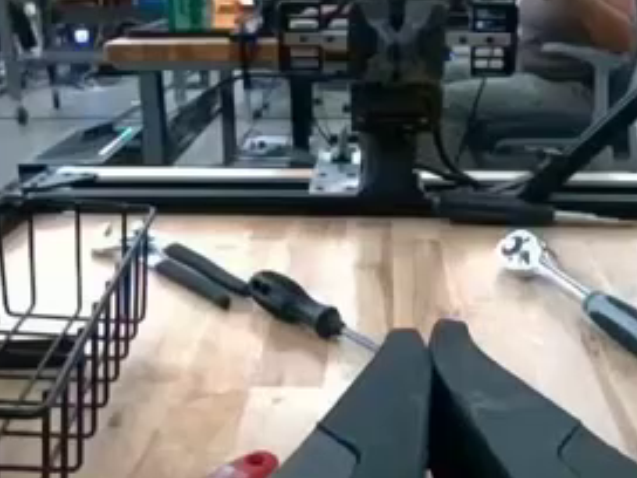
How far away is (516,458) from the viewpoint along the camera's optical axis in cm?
6.7

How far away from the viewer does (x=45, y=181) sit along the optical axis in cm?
84.1

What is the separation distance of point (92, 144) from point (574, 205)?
1.781m

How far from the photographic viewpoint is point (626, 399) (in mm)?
440

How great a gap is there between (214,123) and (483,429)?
10.664ft

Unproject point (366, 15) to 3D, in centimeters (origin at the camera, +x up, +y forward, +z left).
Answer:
(16.1, 54.6, -3.5)

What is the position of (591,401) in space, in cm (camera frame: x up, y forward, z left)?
(-9.6, 43.9, -16.1)

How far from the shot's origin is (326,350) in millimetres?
505

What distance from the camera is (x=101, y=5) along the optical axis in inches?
189.00

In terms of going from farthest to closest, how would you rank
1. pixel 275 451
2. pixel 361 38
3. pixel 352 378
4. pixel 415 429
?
1. pixel 361 38
2. pixel 352 378
3. pixel 275 451
4. pixel 415 429

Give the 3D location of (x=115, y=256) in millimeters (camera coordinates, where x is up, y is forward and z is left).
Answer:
(-15, 662, 173)

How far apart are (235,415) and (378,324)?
5.57 inches

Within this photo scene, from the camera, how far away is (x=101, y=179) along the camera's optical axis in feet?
2.815

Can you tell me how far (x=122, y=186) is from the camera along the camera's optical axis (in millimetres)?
837

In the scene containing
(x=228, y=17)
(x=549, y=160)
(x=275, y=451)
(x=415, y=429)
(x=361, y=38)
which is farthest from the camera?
(x=228, y=17)

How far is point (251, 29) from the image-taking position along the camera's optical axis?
2.054 meters

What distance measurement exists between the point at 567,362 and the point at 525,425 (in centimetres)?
43.5

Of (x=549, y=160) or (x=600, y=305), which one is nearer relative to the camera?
(x=600, y=305)

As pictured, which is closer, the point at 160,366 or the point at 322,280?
the point at 160,366

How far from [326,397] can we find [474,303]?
6.59 inches

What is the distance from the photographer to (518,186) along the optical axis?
0.760 metres

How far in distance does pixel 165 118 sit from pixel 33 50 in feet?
11.322

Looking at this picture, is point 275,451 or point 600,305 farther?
point 600,305
